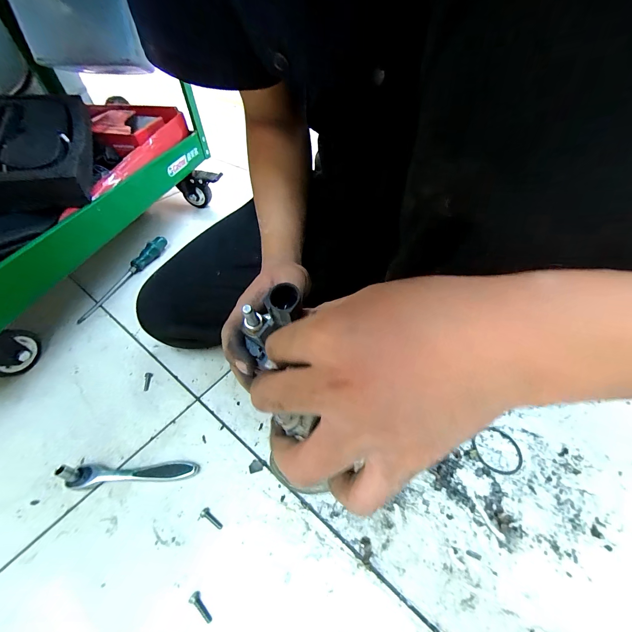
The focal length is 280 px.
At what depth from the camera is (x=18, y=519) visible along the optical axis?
314mm

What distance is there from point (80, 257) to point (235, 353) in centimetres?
42.8

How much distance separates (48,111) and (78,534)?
30.07 inches

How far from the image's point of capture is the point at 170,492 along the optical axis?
13.13 inches

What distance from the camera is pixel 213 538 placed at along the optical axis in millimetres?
305

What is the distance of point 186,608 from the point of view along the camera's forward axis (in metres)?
0.268

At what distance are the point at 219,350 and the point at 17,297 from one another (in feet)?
0.863

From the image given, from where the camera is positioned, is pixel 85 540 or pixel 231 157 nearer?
pixel 85 540

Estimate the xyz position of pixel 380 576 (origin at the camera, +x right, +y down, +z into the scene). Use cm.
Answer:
(6.5, 26.3, 28.4)

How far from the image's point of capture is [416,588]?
0.278m

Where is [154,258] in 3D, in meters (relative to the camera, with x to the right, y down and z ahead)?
(-0.365, -0.129, 0.634)

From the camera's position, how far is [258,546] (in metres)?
0.302

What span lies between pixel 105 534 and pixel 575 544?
505mm

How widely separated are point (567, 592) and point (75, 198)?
94.7cm

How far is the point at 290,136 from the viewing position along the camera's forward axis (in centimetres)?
34.5

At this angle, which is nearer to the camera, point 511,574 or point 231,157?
point 511,574

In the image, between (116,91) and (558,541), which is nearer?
(558,541)

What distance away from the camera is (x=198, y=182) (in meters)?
0.733

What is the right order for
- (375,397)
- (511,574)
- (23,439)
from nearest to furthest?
(375,397) < (511,574) < (23,439)

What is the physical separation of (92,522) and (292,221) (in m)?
0.407

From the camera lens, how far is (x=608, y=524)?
1.016 ft

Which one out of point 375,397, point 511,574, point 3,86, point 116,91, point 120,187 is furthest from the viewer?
point 116,91

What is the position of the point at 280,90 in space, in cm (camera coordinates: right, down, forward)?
(-4.2, -26.6, 33.0)
